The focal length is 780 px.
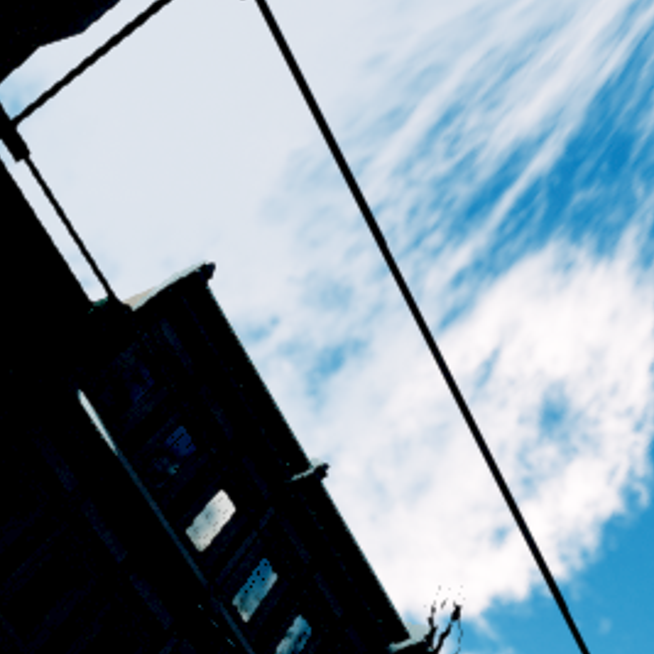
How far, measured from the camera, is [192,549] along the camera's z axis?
1466cm

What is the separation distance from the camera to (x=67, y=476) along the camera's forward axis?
42.0 ft

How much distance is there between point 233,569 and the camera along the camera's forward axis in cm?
1524

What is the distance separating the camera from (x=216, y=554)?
15232 millimetres

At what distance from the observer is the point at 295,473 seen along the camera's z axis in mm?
16963

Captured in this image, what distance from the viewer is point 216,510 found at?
50.9 ft
